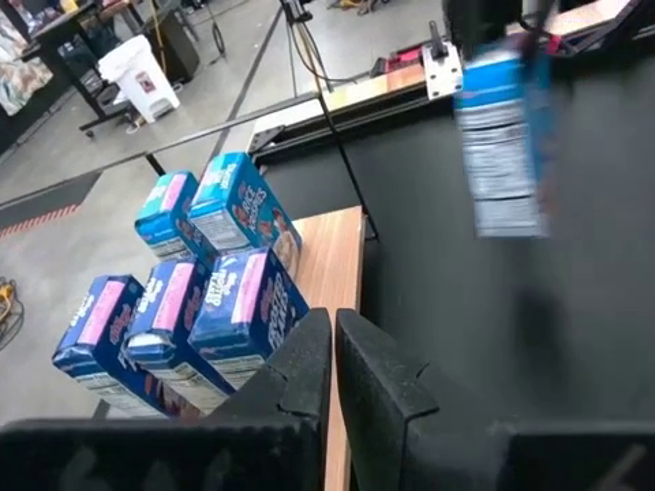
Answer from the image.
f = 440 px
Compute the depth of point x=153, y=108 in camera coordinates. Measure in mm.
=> 3639 mm
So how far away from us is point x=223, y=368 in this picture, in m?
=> 0.267 m
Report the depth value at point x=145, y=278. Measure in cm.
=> 210.6 cm
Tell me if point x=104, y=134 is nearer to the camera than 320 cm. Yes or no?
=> no
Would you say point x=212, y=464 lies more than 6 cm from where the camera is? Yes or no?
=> no
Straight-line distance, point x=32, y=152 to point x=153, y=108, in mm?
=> 2001 mm
